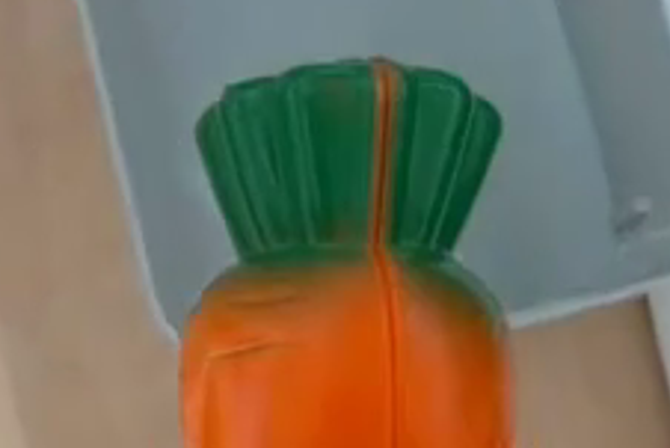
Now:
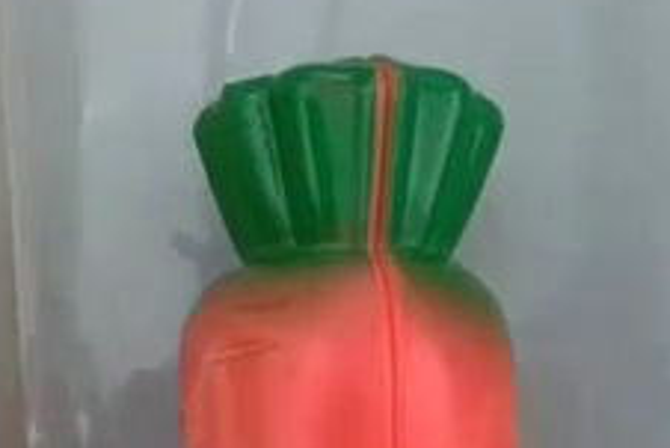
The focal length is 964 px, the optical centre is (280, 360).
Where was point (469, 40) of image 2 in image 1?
out of view
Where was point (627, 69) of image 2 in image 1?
out of view
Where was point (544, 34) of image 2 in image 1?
out of view
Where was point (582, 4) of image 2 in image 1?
out of view
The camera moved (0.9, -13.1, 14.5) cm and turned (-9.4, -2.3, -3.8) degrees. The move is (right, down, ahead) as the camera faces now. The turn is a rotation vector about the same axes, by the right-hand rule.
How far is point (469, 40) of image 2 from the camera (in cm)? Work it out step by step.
Same point in image 1: out of view, so can't triangulate
Depth by eye ≈ 11.7 cm
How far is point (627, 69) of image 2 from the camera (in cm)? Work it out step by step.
Same point in image 1: out of view, so can't triangulate
Depth by eye ≈ 11.6 cm
